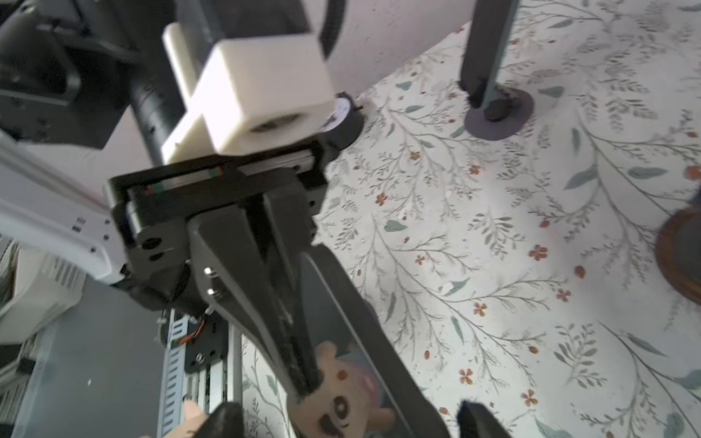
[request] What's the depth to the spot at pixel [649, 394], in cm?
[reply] 27.5 centimetres.
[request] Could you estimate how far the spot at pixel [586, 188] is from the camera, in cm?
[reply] 37.2 centimetres.
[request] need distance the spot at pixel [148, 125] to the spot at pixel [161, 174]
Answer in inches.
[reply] 1.9 inches.
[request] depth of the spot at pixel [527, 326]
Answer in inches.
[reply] 13.3 inches.
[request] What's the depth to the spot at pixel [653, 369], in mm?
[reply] 282 millimetres.
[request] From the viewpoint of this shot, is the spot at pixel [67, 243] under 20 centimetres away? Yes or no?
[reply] No.
